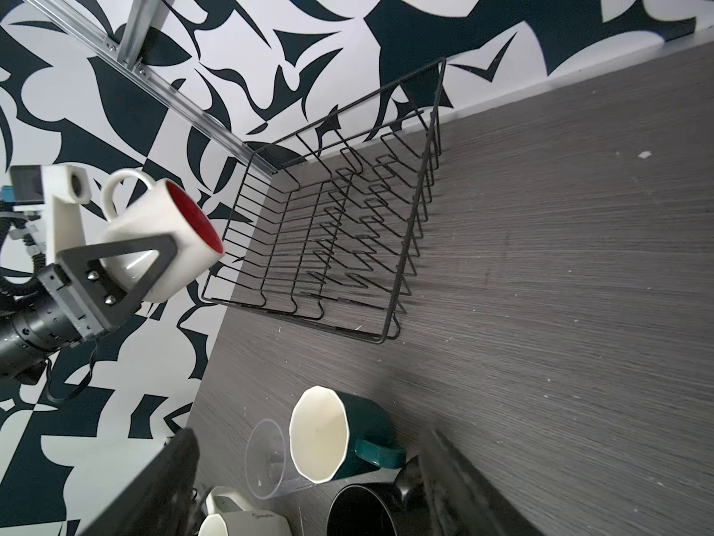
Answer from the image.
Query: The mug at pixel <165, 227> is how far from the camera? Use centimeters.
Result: Maybe 23.3 centimeters.
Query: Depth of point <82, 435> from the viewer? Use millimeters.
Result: It's 546 millimeters away.
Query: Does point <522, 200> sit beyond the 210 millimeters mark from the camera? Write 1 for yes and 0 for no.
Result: 1
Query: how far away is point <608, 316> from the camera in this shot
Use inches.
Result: 12.1 inches from the camera.
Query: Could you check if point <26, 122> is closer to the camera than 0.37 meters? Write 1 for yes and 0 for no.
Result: 0
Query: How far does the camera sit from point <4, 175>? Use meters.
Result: Depth: 0.447 meters.
